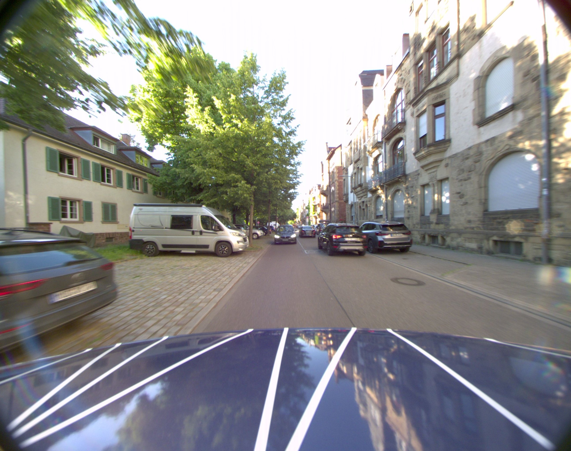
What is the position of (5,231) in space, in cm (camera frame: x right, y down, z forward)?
(-1215, 16, 866)

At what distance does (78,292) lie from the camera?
2.59m

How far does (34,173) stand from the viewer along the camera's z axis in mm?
10736

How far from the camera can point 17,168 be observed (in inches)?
396

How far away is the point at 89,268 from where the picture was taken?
2940 mm

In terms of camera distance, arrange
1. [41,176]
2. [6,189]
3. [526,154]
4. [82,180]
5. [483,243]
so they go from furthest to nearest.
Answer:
[82,180]
[41,176]
[6,189]
[483,243]
[526,154]

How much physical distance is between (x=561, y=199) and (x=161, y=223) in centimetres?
1430

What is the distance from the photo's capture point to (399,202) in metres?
14.9

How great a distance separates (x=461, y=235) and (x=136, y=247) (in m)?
15.0

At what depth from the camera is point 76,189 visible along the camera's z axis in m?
12.8

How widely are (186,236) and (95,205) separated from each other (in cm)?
1018

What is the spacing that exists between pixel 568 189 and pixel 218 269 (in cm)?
1108

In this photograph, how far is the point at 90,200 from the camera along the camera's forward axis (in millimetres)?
13707

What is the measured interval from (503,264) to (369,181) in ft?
46.2

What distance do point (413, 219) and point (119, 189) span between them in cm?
2195

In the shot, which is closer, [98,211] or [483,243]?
[483,243]

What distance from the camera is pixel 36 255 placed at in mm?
2497

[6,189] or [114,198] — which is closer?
[6,189]

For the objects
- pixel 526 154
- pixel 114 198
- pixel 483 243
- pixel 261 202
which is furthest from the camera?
pixel 261 202

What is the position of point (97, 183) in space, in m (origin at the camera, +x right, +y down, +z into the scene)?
(-13.36, -3.13, 14.19)

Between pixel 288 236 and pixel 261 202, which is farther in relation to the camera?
pixel 261 202

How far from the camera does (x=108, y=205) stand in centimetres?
1499

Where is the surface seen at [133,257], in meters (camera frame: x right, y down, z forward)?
(-7.18, 1.39, 9.42)
